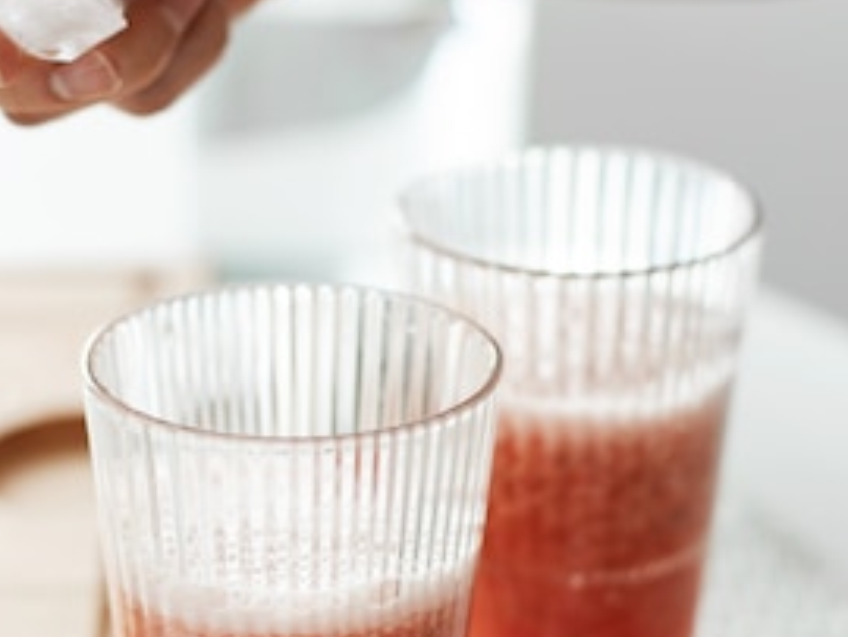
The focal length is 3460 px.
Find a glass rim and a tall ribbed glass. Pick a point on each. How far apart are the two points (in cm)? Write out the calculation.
Glass rim: pixel (293, 437), depth ≈ 66.0 cm
Tall ribbed glass: pixel (293, 616), depth ≈ 67.6 cm
Offset across the image ≈ 3.5 cm
Depth offset = 67.6 − 66.0 = 1.6 cm
Distance = √(offset across the image² + depth offset²) = √(3.5² + 1.6²) = 3.8 cm
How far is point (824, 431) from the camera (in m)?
0.952
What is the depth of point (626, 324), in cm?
73.8
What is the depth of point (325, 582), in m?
0.674
